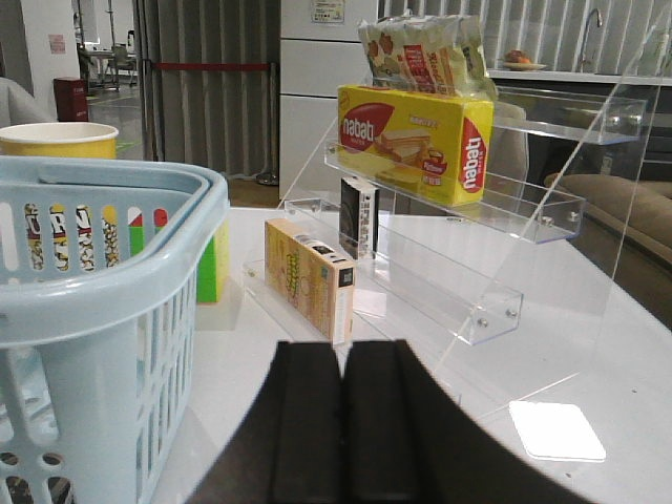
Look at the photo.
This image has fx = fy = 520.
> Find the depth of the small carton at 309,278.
about 52.3 cm
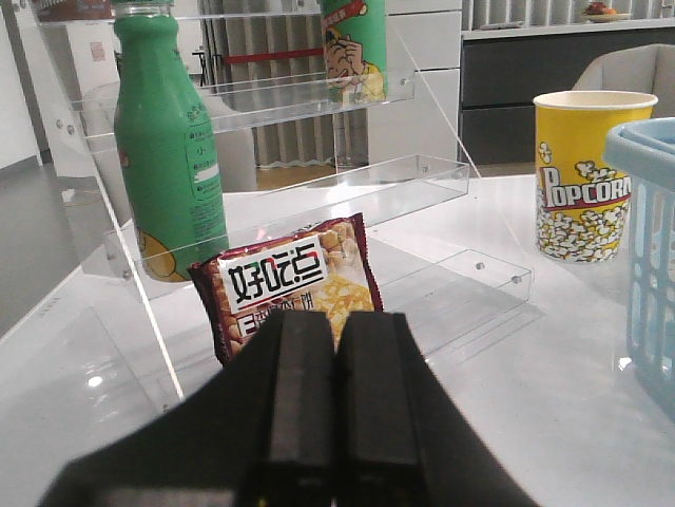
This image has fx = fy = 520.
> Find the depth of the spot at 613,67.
about 150.2 cm
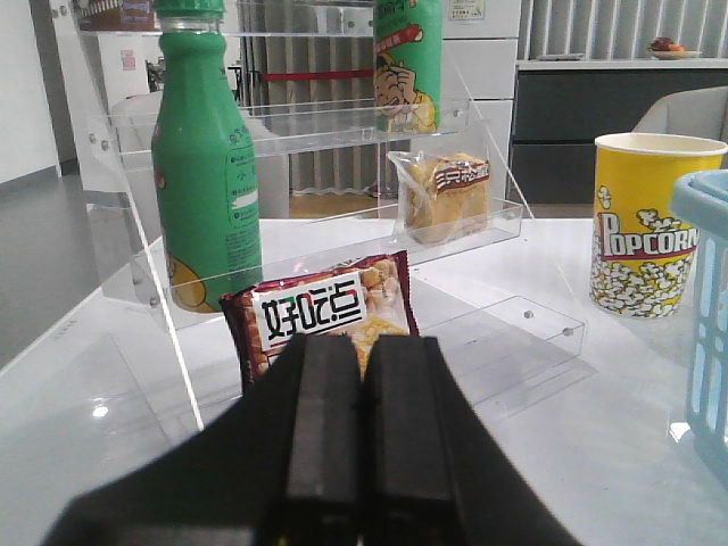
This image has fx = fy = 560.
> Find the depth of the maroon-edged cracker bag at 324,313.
about 37.2 cm
